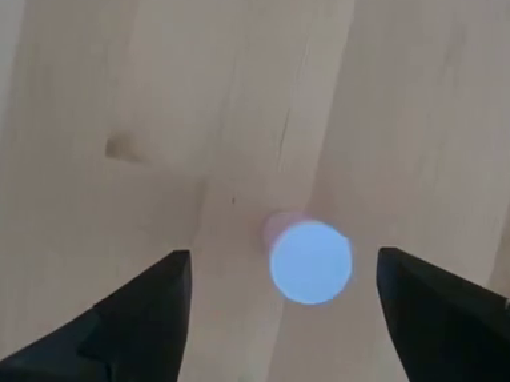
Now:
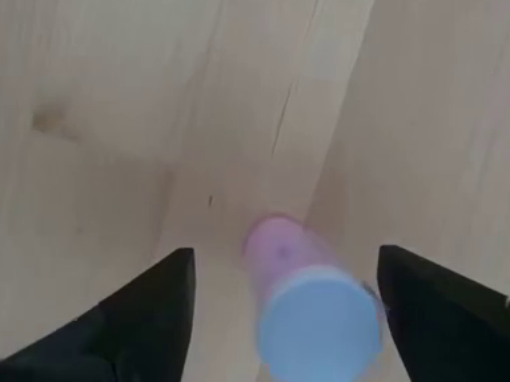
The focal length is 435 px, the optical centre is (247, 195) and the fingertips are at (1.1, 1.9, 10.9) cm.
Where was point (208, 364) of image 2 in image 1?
[235, 330]
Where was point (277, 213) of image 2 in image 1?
[283, 208]
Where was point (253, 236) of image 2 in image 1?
[266, 227]
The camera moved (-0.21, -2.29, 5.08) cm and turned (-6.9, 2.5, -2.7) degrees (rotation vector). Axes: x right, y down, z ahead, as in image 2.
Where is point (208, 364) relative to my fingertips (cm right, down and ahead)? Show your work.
Same point in image 1: (235, 330)
Lens distortion: small
Without the rotation = (235, 330) rotated by (6.9, -2.5, 2.7) degrees = (212, 274)
Shift in y = 274 − 364 = -90 px
Pixels from centre = 274 − 195 = 79 px
Depth = (focal length × move down − pixels from centre × move ahead) ÷ shift = (435 × (-2.29) − 79 × 5.08) ÷ (-90) = (-996.15 − 401.32) ÷ (-90) = -1397.47 ÷ (-90) = 15.5 cm
Right of the camera = (x − centre x) × depth ÷ focal length = (208 − 247) × 15.5 ÷ 435 = -1.4 cm
Down from the camera = (y − centre y) × depth ÷ focal length = (364 − 195) × 15.5 ÷ 435 = 6.0 cm
Offset = (right, down, depth) − fingertips = (-1.4, 6.0, 15.5) − (1.1, 1.9, 10.9) = (-2.5, 4.1, 4.6) cm
Between the fingers? no
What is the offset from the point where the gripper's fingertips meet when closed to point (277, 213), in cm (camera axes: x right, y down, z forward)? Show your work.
Same point in image 1: (283, 208)
Lens distortion: small
Without the rotation = (283, 208) rotated by (6.9, -2.5, 2.7) degrees = (265, 157)
Shift in y = 157 − 213 = -56 px
Pixels from centre = 157 − 195 = -38 px
Depth = (focal length × move down − pixels from centre × move ahead) ÷ shift = (435 × (-2.29) − (-38) × 5.08) ÷ (-56) = (-996.15 − (-193.04)) ÷ (-56) = -803.11 ÷ (-56) = 14.3 cm
Right of the camera = (x − centre x) × depth ÷ focal length = (277 − 247) × 14.3 ÷ 435 = 1.0 cm
Down from the camera = (y − centre y) × depth ÷ focal length = (213 − 195) × 14.3 ÷ 435 = 0.6 cm
Offset = (right, down, depth) − fingertips = (1.0, 0.6, 14.3) − (1.1, 1.9, 10.9) = (-0.1, -1.3, 3.4) cm
Between the fingers? no
